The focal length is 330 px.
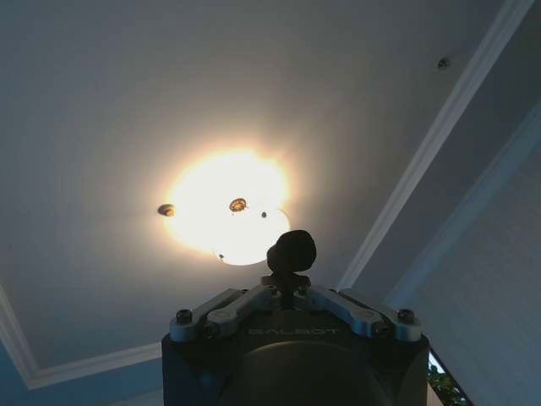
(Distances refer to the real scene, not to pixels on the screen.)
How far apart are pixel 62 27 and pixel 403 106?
1511 mm

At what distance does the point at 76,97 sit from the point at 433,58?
1554 mm

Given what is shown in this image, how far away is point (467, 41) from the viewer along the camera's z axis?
1603 millimetres

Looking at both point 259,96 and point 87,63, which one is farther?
point 259,96

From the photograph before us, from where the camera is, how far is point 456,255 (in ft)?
10.283

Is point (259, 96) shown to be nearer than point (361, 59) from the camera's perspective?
Yes

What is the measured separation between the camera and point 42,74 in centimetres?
75.4

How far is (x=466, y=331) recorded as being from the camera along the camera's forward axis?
3.066m

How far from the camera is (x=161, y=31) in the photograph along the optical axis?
79.9 centimetres

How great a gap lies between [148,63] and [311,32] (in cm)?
63.6

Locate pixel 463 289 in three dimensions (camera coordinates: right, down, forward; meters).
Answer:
(1.854, 0.793, 3.104)

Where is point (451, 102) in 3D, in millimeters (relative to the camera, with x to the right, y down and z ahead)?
(1020, -569, 1817)

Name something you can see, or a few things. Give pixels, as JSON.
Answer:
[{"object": "ceiling lamp", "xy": [232, 207]}]

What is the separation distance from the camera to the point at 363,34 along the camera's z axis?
1.338 meters

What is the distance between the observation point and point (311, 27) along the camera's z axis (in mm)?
1178

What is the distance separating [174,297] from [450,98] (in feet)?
5.715

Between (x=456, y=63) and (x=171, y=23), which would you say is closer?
(x=171, y=23)

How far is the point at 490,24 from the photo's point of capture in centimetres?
160.6
